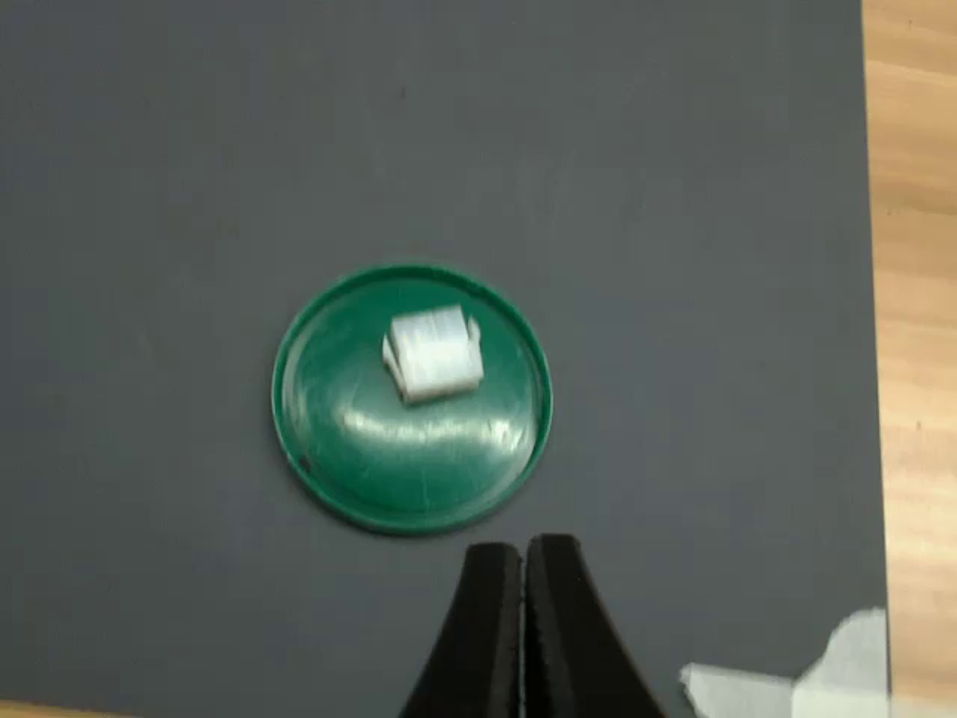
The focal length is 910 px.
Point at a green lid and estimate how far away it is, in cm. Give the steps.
Location: (399, 467)
Edges: (272, 399), (551, 399)
Apparent size = 551 - 272 = 279 px
Physical size ≈ 8.7 cm
Depth = focal length × physical size / apparent size = 910 × 8.7 / 279 = 28.4 cm
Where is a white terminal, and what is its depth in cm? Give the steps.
Location: (429, 347)
Edges: (386, 363), (479, 344)
Apparent size = √((479 - 386)² + (363 - 344)²) = 95 px
Physical size ≈ 3.1 cm
Depth = focal length × physical size / apparent size = 910 × 3.1 / 95 = 29.7 cm
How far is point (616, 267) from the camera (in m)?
0.315
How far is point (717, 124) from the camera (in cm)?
34.0
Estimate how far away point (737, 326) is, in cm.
31.2
